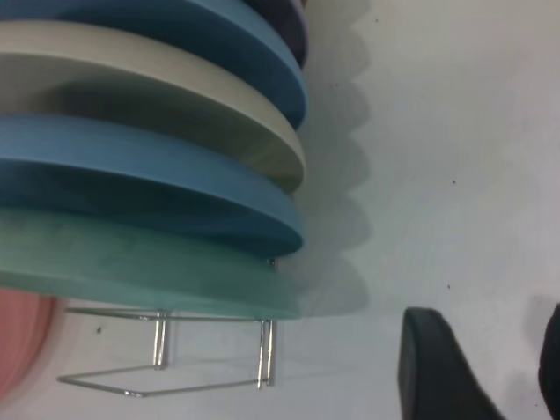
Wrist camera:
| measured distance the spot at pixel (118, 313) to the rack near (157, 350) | 45 mm |
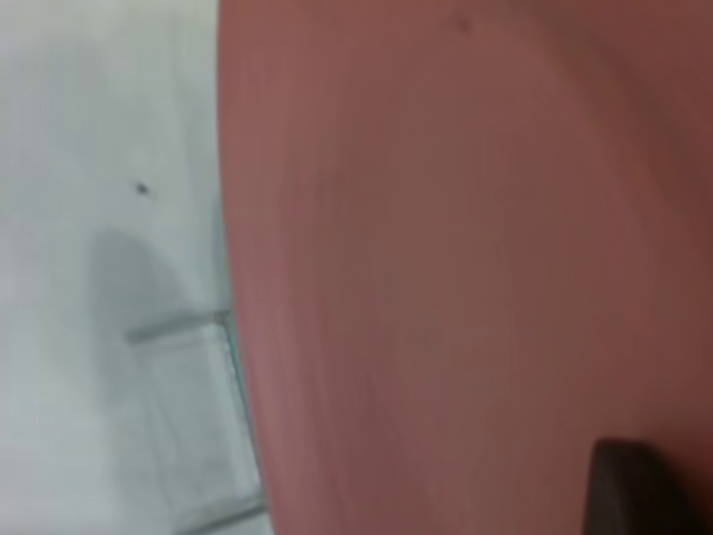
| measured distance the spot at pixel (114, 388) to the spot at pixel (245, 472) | 66 mm |
